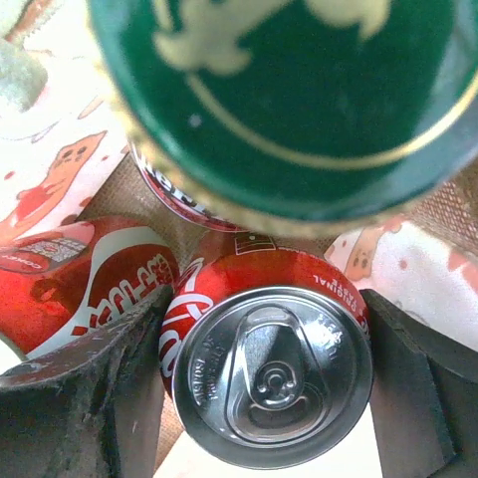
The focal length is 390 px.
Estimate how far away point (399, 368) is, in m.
0.08
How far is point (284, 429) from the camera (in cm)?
10.4
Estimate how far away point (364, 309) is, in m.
0.12
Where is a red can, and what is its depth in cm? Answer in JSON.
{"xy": [230, 264], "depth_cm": 11.3}
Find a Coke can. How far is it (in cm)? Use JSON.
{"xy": [266, 354], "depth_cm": 10.1}
